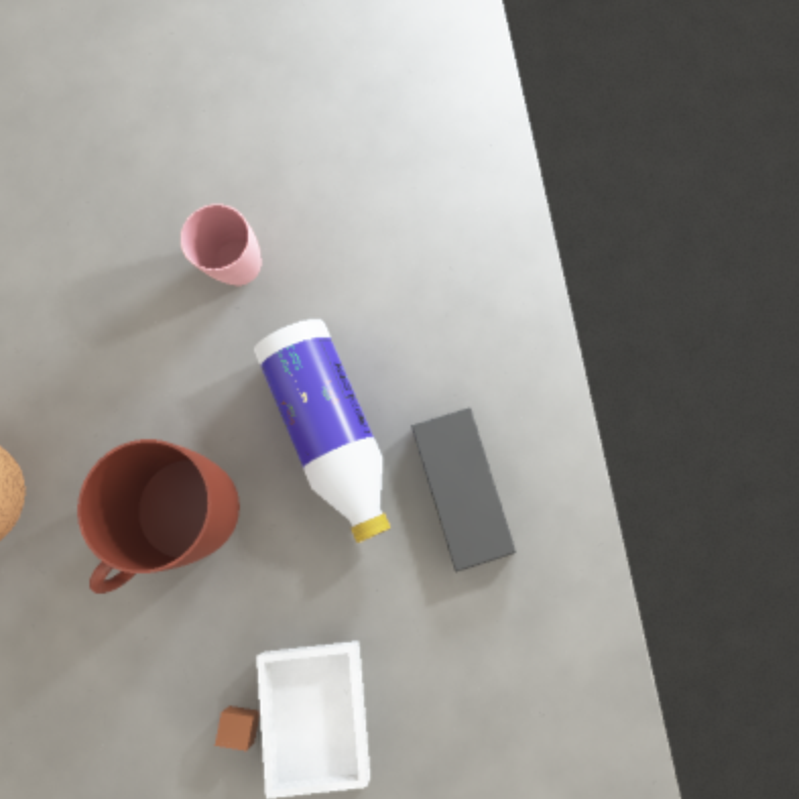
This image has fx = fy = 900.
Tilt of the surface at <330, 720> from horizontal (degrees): 0°
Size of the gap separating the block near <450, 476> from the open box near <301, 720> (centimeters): 10 cm
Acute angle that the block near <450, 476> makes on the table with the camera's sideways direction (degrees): 73°
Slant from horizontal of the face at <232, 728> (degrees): 0°
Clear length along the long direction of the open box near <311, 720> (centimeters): 10 cm
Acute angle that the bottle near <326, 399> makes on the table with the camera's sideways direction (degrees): 66°
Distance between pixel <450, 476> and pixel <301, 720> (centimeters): 23 cm
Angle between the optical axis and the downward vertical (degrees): 9°
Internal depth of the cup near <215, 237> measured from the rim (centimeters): 7 cm
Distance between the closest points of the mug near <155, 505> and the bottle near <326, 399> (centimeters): 6 cm
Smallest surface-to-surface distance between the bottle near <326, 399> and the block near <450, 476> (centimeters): 3 cm
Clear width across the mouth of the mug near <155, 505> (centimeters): 9 cm
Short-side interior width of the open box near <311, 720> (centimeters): 7 cm
